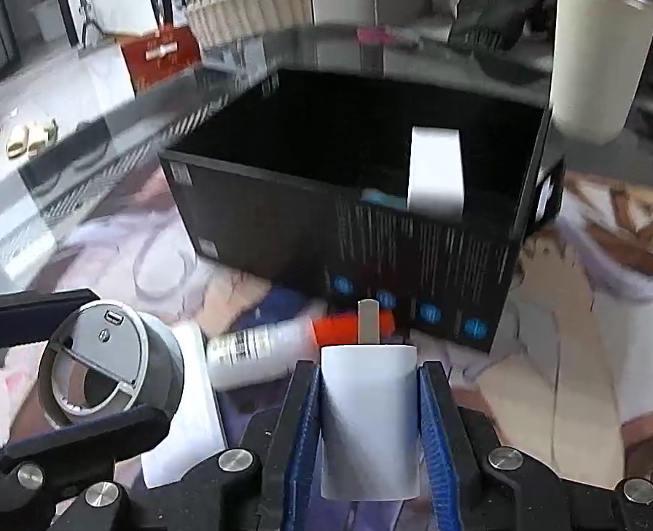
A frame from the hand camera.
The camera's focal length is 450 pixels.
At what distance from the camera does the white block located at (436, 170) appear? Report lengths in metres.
approximately 0.183 metres
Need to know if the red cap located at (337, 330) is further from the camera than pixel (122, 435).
yes
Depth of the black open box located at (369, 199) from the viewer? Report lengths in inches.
approximately 6.4 inches
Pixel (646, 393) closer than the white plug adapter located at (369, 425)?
no
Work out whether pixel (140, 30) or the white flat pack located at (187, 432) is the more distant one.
pixel (140, 30)
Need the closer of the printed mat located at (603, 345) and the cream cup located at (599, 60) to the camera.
the printed mat
